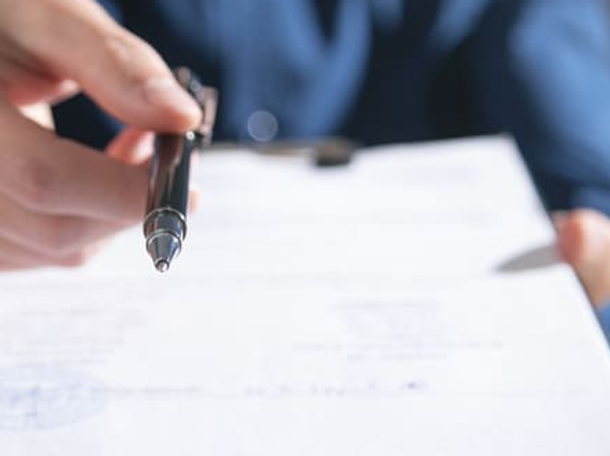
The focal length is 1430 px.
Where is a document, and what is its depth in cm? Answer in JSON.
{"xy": [260, 358], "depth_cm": 38.8}
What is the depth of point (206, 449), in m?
0.356
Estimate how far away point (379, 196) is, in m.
0.466
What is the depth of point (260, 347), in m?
0.393
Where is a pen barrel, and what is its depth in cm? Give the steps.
Location: (170, 174)
Endpoints: (176, 134), (181, 235)
Span in the image = sqrt((181 - 176)^2 + (235 - 134)^2) = 101 px
Actual span ≈ 2.7 cm
Depth = focal length * actual span / span in the image = 1430 * 2.7 / 101 = 38.2 cm
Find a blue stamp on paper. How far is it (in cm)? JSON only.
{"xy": [26, 398], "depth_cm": 38.5}
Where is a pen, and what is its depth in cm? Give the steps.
Location: (174, 177)
Endpoints: (156, 270), (198, 79)
Span in the image = sqrt((198 - 156)^2 + (270 - 79)^2) = 196 px
Actual span ≈ 5.0 cm
Depth = focal length * actual span / span in the image = 1430 * 5.0 / 196 = 36.5 cm
